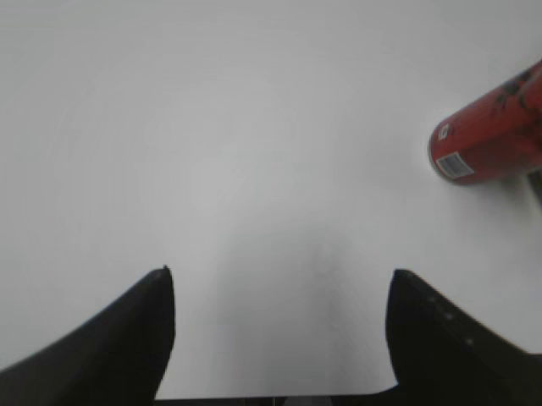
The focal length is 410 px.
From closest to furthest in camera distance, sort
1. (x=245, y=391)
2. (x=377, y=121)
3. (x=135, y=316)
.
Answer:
(x=135, y=316)
(x=245, y=391)
(x=377, y=121)

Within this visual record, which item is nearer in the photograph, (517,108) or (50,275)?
(517,108)

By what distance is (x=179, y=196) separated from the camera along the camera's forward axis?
0.305m

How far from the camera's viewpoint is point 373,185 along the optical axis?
0.307 metres

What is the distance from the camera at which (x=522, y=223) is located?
0.303m

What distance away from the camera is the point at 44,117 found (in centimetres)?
31.5

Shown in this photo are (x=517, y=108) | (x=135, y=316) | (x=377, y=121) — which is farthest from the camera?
(x=377, y=121)

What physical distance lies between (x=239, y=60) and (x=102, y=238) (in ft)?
0.551

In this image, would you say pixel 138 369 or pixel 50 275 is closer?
pixel 138 369

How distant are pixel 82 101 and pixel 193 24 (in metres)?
0.104

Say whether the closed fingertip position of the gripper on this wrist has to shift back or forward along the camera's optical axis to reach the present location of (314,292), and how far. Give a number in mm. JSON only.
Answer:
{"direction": "forward", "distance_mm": 174}

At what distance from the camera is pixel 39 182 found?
0.307 metres

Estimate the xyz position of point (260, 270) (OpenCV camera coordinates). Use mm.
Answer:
(-9, 56, 297)

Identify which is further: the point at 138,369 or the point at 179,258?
the point at 179,258

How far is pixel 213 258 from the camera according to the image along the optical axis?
298 mm

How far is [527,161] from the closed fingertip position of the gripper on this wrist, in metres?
0.174

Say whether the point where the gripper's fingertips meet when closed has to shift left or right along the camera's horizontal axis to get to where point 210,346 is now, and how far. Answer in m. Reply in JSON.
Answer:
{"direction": "left", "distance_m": 0.045}

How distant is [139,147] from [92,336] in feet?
0.805

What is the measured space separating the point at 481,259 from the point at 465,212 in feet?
0.113

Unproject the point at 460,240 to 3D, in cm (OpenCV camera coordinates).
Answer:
(13.4, 3.5, 30.1)

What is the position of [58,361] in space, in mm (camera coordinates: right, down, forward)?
(-38, 30, 74)

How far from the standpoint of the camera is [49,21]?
32.6 centimetres

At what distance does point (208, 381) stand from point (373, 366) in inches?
4.38

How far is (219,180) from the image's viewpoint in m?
0.308

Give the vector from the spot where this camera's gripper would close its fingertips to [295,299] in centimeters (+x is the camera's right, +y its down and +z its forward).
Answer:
(1.4, 4.4, 17.3)

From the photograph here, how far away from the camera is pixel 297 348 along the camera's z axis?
285mm

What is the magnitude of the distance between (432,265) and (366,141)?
0.331 feet
